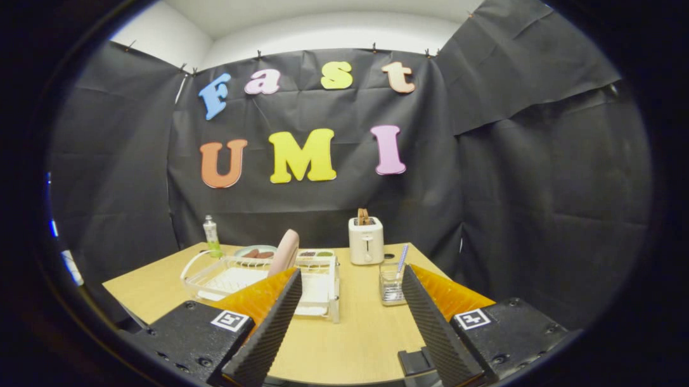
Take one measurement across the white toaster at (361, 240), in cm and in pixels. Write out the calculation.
Real size ~ 12.1 cm
Endpoints: (349, 241), (383, 240)
Apparent size = sqrt((383 - 349)**2 + (241 - 240)**2) = 34 px
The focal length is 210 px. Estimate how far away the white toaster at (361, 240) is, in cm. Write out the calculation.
Depth = focal length * real size / apparent size = 210 * 12.1 / 34 = 74.7 cm
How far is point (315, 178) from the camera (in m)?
1.035
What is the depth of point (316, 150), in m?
1.039
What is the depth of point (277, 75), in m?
1.015
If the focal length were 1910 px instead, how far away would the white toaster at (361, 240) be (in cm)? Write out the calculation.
Depth = focal length * real size / apparent size = 1910 * 12.1 / 34 = 679.7 cm
